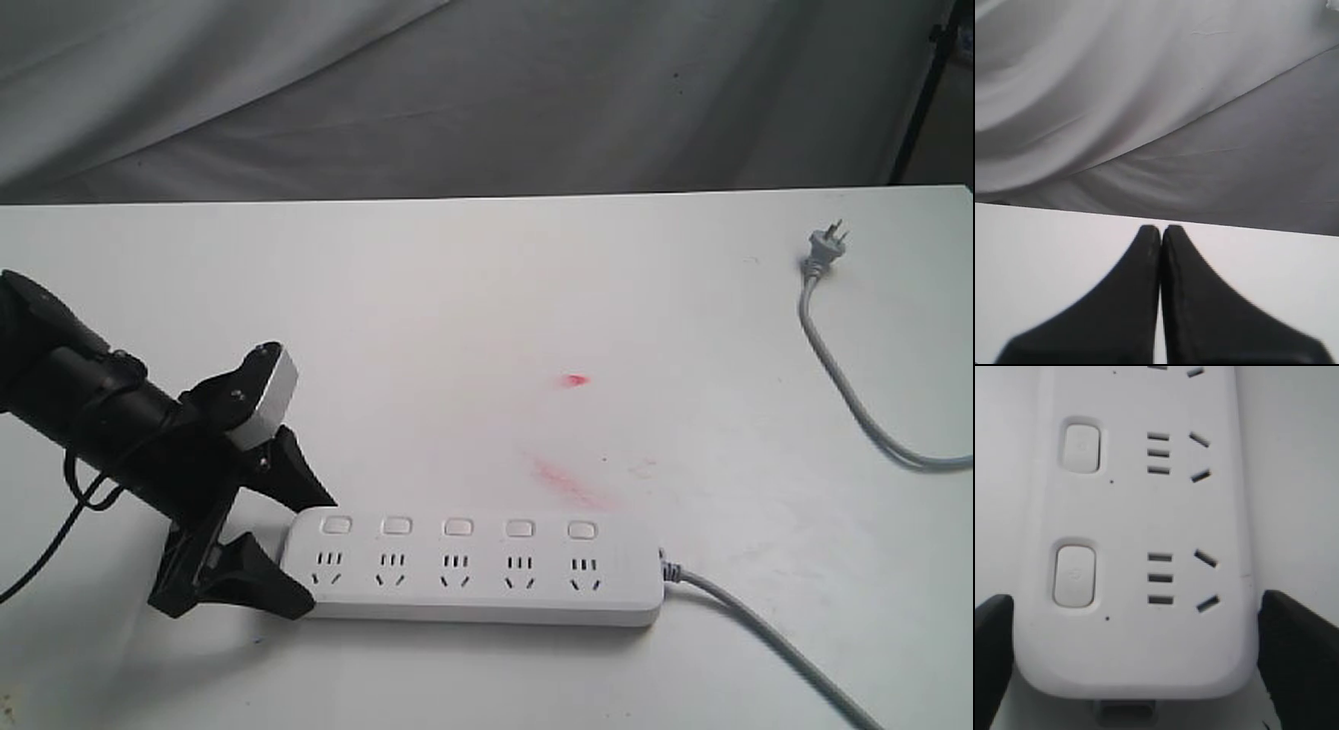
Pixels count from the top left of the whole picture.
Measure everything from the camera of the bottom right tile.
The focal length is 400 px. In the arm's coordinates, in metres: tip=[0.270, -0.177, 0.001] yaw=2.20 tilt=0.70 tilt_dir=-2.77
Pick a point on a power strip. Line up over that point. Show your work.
Power strip: pixel (1143, 515)
Spot straight below the gripper: (1138, 637)
Error right in the picture: about 0.001 m
Error up in the picture: about 0.037 m
Picture right, in the arm's axes = (cos(yaw), sin(yaw)) = (cos(2.20), sin(2.20)) = (-0.589, 0.808)
Picture up, in the arm's axes = (-sin(yaw), cos(yaw)) = (-0.808, -0.589)
Move = error right * picture right + error up * picture up = 0.001 * (-0.589, 0.808) + 0.037 * (-0.808, -0.589) = (-0.030, -0.021) m
Target = tip + move = (0.270, -0.177) + (-0.030, -0.021) = (0.240, -0.198) m
Length of the move = sqrt((-0.030)^2 + (-0.021)^2) = 0.037 m
Already lined up (within 0.02 m)? 0.037 >= 0.02, so no
